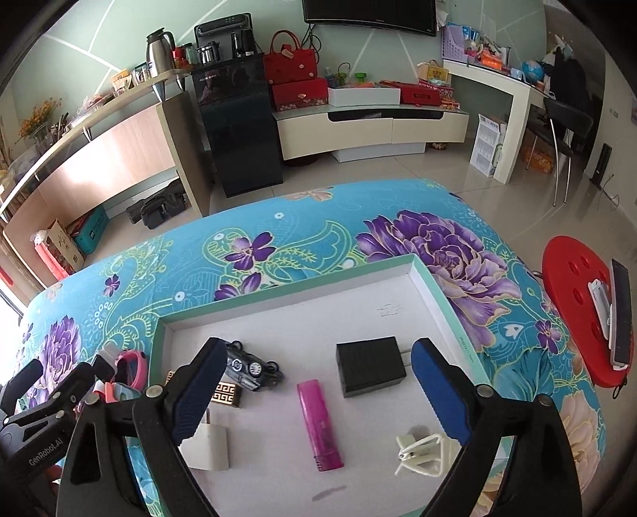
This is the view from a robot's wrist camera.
Question: How far back from the lens is the spot at (334, 454)? A rough figure will do.
Answer: About 148 millimeters.

Question: The spot at (331, 336): more than 100 millimeters from the lens or not?
Answer: Yes.

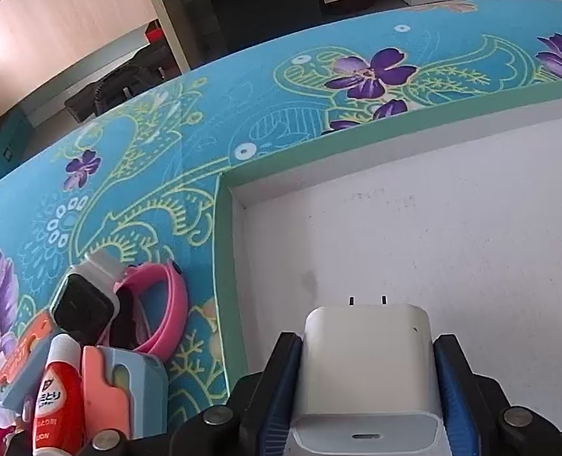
Question: How far back from the lens is the spot at (84, 296)? A rough figure will do.
Answer: About 175 millimeters.

Question: The spot at (217, 15): more than 500 millimeters from the lens or not?
Answer: Yes.

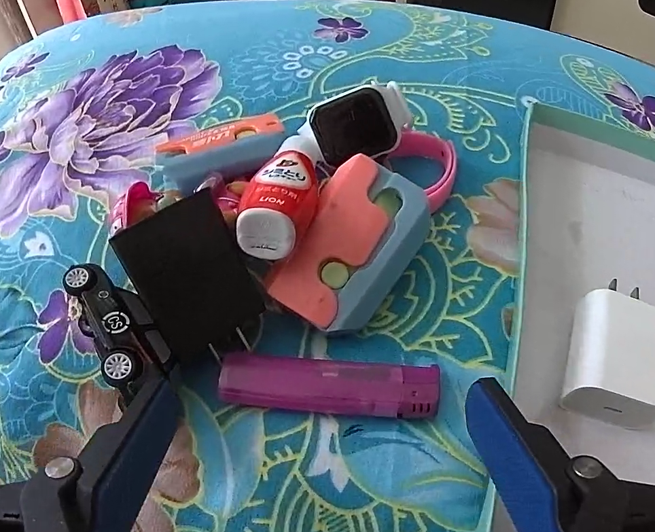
Question: How far back from the lens is the spot at (26, 116)? A rough figure will do.
Answer: About 273 millimeters.

Question: The spot at (315, 72): more than 100 millimeters from the lens or not?
Answer: Yes.

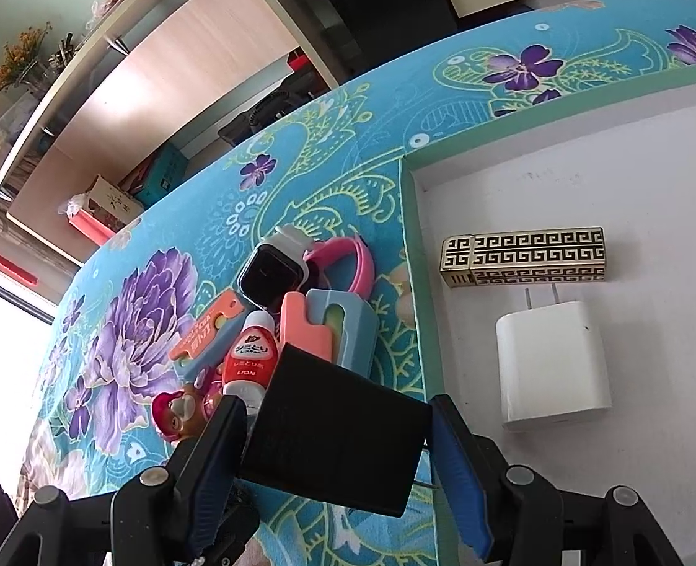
Question: How far back from the lens is the spot at (565, 501)? A rough figure will do.
Answer: About 66 millimeters.

Question: The spot at (386, 544): more than 70 millimeters from the lens or not?
Answer: Yes.

